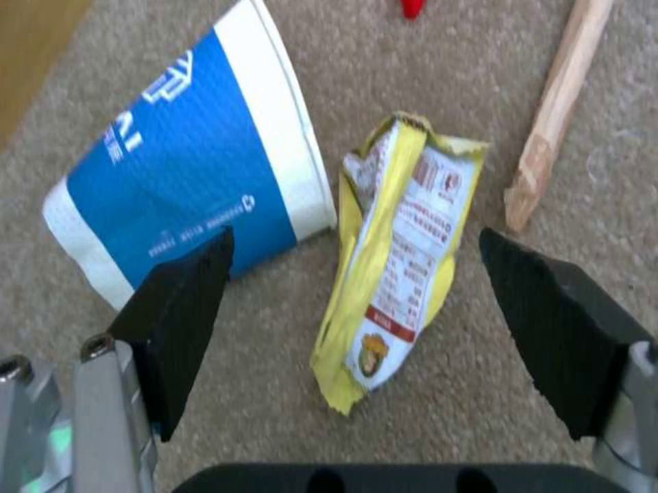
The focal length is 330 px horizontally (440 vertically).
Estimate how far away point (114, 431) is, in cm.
6.1
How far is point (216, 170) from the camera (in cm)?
14.0
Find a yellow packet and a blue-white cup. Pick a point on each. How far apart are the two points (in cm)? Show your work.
Yellow packet: at (403, 211), depth ≈ 14.5 cm
Blue-white cup: at (213, 151), depth ≈ 13.8 cm
Difference across the image ≈ 8.3 cm
Depth difference = 14.5 − 13.8 = 0.7 cm
Total distance = √(difference across the image² + depth difference²) = √(8.3² + 0.7²) = 8.3 cm
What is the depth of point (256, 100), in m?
0.136
